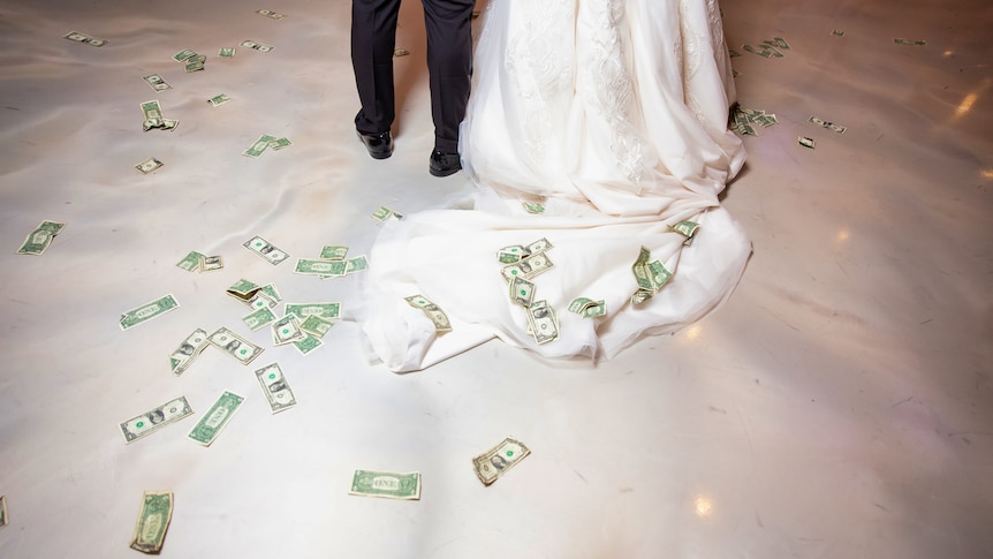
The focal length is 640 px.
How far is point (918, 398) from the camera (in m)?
1.43
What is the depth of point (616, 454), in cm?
128.9
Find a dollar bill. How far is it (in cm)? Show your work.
Position in the image: (156, 420)
Endpoints: (121, 433), (189, 403)
Size in pixels = sqrt((189 - 121)^2 + (433 - 403)^2) = 74 px
Physical size ≈ 14.9 cm
Depth = focal length * physical size / size in pixels = 640 * 14.9 / 74 = 128.9 cm
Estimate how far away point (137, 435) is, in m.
1.26
